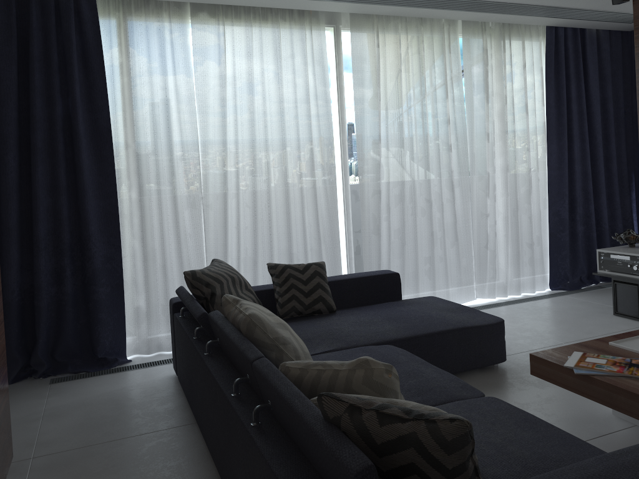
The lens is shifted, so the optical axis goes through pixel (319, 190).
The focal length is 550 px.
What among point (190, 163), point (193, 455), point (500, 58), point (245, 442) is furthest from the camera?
point (500, 58)

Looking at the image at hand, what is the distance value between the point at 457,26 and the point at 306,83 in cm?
158

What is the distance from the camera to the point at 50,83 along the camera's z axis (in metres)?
3.69

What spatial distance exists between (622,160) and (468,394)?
14.4 ft

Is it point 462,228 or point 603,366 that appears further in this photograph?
point 462,228

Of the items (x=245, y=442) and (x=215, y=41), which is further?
(x=215, y=41)

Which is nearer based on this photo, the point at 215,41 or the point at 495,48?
the point at 215,41

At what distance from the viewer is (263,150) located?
4333 mm

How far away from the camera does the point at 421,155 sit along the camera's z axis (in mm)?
4811

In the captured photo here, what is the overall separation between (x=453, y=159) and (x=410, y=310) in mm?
1826

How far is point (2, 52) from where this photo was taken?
3.57m

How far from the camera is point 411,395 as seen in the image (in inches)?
88.9

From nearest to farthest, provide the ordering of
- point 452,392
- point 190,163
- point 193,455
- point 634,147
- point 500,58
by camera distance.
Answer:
point 452,392 → point 193,455 → point 190,163 → point 500,58 → point 634,147

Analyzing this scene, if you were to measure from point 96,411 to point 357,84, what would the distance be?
3025 millimetres

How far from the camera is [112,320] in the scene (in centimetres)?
386

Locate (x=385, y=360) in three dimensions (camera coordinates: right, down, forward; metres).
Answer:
(0.32, 0.83, 2.67)

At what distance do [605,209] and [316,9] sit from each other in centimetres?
353

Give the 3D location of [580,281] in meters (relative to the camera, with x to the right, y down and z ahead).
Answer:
(2.60, 0.91, 5.48)

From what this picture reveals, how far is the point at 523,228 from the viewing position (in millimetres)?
5256

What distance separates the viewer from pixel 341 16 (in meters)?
4.66

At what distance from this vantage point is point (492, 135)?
16.7 ft

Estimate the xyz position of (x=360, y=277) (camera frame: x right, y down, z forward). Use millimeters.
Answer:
(295, 619, 3925)

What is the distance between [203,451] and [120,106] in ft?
8.14
